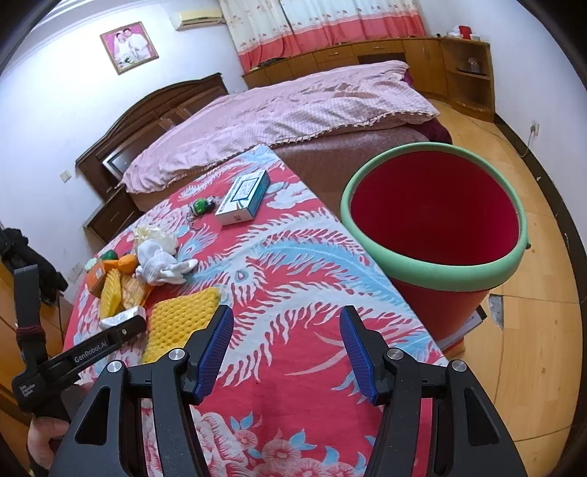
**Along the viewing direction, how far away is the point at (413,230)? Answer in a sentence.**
The point at (413,230) is at a depth of 369 millimeters.

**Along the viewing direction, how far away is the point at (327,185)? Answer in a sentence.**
The point at (327,185) is at a depth of 699 millimeters.

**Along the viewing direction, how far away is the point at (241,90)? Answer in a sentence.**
The point at (241,90) is at a depth of 2647 millimeters.

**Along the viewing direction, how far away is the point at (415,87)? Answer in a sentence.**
The point at (415,87) is at a depth of 1808 millimeters.

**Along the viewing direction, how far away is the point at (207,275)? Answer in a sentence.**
The point at (207,275) is at a depth of 229 millimeters.

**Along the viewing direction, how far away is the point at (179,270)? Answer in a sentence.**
The point at (179,270) is at a depth of 226 millimeters.

